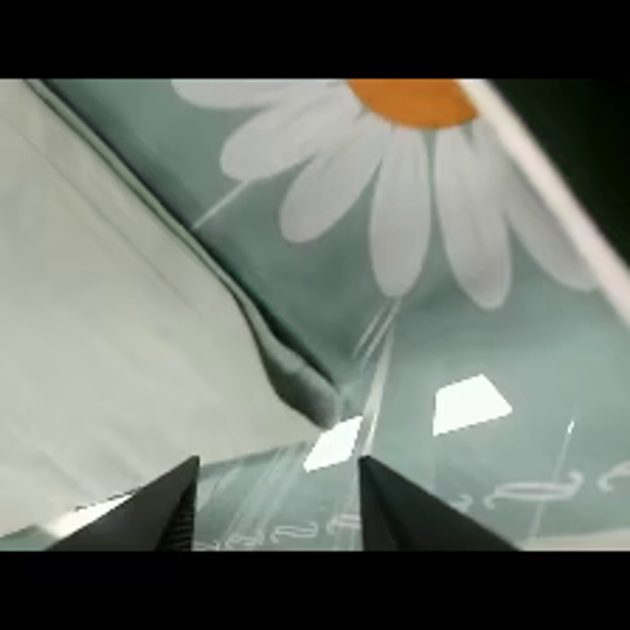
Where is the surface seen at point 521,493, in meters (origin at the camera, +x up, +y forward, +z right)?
(-0.046, 0.207, 0.080)

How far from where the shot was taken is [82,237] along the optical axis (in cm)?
22.0

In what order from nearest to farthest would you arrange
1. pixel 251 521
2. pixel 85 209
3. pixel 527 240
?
pixel 527 240 → pixel 85 209 → pixel 251 521

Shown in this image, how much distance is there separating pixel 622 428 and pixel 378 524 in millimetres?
71

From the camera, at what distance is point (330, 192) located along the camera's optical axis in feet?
0.546

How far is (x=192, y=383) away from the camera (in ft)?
0.812

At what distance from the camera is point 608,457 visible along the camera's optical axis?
7.17 inches

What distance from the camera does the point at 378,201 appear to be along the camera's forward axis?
0.162 metres

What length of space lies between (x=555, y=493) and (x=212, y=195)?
0.139 meters

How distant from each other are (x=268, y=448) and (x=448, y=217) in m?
0.128

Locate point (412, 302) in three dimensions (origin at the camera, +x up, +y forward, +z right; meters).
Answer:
(0.013, 0.178, 0.038)

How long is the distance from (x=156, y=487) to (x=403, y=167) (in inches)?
3.96

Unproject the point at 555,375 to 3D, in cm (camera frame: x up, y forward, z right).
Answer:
(-0.7, 17.3, 7.5)

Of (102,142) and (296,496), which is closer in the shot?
(102,142)

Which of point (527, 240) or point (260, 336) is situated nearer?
point (527, 240)

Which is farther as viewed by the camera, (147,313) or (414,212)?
(147,313)

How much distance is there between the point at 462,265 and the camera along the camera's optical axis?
0.536ft

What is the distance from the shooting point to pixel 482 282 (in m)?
0.164

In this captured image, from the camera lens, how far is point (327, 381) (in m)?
0.213

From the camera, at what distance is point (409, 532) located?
14.8 centimetres

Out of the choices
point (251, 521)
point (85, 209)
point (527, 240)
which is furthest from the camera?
point (251, 521)

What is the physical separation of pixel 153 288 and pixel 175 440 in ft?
0.277

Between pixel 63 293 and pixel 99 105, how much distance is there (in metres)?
0.086
